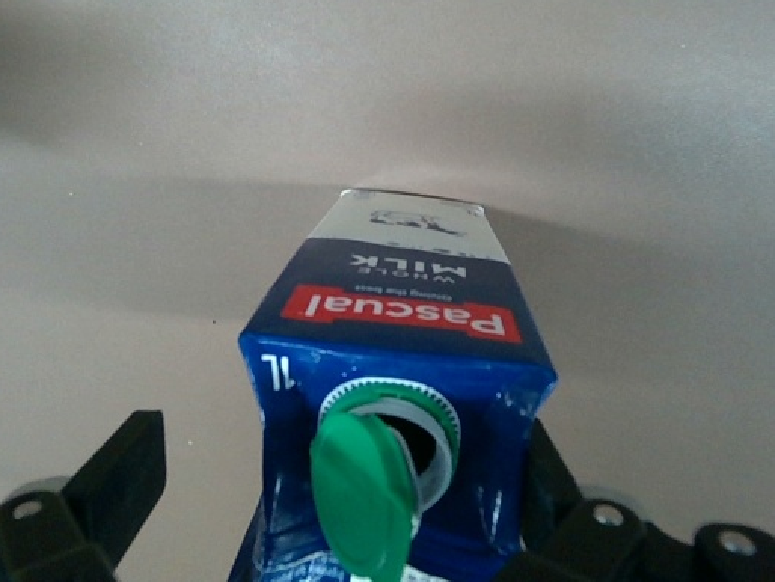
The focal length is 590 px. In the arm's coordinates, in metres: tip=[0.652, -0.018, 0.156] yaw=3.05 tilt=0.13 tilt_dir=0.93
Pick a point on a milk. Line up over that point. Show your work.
Milk: pixel (392, 311)
Spot straight below the gripper: (337, 447)
Error right in the image ≈ 0.016 m
Error up in the image ≈ 0.044 m
Image right, in the arm's axes = (cos(yaw), sin(yaw)) = (cos(3.05), sin(3.05)) = (-0.996, 0.091)
Image up, in the arm's axes = (-sin(yaw), cos(yaw)) = (-0.091, -0.996)
Move = error right × image right + error up × image up = 0.016 × (-0.996, 0.091) + 0.044 × (-0.091, -0.996) = (-0.020, -0.042) m
New position = tip + move = (0.652, -0.018) + (-0.020, -0.042) = (0.632, -0.060) m
Length of the move = √((-0.020)² + (-0.042)²) = 0.047 m
Lined up to begin with (within 0.02 m)? 0.047 ≥ 0.02, so no
